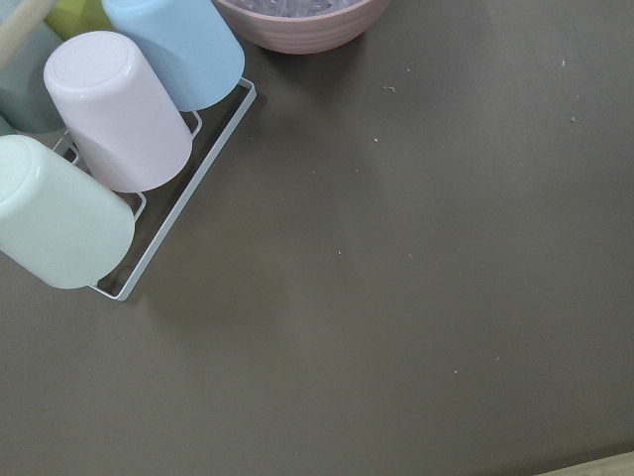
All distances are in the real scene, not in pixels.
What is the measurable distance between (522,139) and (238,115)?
259 mm

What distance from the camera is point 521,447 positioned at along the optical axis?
13.80 inches

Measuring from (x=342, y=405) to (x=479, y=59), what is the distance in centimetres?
34.0

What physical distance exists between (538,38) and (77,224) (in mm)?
435

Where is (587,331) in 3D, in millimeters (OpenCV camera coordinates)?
(218, 73, 371)

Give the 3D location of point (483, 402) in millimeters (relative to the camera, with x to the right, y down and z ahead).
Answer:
(130, 126, 360)

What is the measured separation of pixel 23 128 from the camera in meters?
0.336

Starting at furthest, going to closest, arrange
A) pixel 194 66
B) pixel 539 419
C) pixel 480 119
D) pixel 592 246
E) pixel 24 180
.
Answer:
pixel 480 119 > pixel 592 246 > pixel 539 419 > pixel 194 66 > pixel 24 180

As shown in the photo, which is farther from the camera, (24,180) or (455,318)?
(455,318)

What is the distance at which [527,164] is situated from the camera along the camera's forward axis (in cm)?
40.9

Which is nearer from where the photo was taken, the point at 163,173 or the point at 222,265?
the point at 163,173

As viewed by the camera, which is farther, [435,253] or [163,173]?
[435,253]

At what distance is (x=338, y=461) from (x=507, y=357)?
156 mm

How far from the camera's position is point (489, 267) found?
1.269 feet

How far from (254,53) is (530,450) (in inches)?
16.58

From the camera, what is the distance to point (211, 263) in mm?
396

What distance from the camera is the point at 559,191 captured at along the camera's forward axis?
402 millimetres

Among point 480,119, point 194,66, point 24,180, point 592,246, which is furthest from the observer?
point 480,119

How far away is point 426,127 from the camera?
0.422m

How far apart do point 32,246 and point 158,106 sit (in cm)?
11.2

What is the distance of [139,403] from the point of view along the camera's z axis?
0.368 m

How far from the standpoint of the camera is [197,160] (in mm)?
419

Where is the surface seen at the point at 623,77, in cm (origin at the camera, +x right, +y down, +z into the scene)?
(28.6, -15.2, 42.8)
